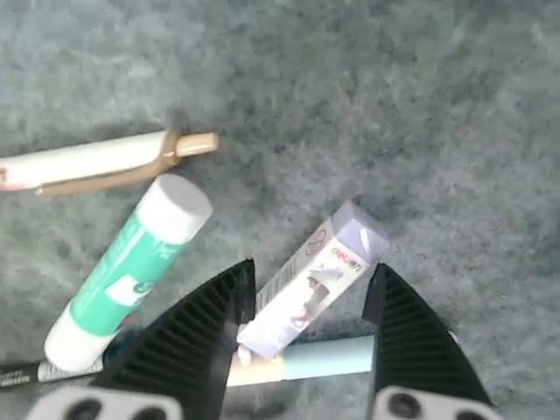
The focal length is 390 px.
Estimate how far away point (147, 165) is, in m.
0.119
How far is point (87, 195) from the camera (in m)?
0.135
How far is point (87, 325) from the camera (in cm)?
13.3
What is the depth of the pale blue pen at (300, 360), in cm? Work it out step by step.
Real size ≈ 1.2 cm
Endpoints: (299, 344), (303, 378)
Size in the image = √((303 − 299)² + (378 − 344)²) = 34 px
Distance from the camera = focal length × real size ÷ size in the image = 390 × 1.2 ÷ 34 = 13.8 cm
